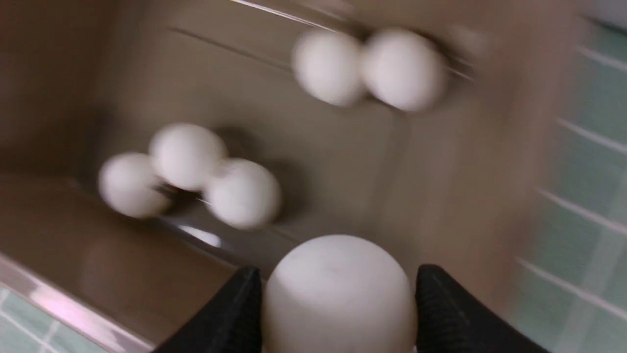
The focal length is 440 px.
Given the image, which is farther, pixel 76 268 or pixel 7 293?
pixel 7 293

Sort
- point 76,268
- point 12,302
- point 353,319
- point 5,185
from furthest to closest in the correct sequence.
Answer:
point 12,302
point 5,185
point 76,268
point 353,319

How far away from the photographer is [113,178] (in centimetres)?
26.7

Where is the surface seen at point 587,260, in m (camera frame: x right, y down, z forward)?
(0.144, 0.041, 0.244)

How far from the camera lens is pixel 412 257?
10.33 inches

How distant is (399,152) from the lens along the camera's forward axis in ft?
0.879

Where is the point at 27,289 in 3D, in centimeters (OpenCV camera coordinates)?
(-14.3, 5.1, 21.6)

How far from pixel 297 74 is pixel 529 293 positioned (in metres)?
0.189

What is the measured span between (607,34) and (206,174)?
0.237m

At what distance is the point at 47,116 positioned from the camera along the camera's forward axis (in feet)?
1.001

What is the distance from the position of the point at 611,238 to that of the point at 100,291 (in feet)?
0.883

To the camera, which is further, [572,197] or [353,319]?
[572,197]

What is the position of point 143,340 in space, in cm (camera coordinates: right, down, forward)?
(-8.1, 7.1, 20.2)

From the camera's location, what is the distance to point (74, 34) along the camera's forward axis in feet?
0.999

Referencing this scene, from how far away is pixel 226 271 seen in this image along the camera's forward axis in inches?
11.19

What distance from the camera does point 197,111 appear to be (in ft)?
0.975

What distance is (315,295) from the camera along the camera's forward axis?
92 mm

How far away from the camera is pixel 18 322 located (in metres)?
0.329

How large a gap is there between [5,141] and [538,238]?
13.06 inches

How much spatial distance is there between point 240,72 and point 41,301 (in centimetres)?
17.1

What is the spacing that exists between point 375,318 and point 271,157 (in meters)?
0.205

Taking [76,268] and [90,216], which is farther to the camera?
[90,216]

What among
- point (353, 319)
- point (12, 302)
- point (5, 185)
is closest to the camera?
point (353, 319)
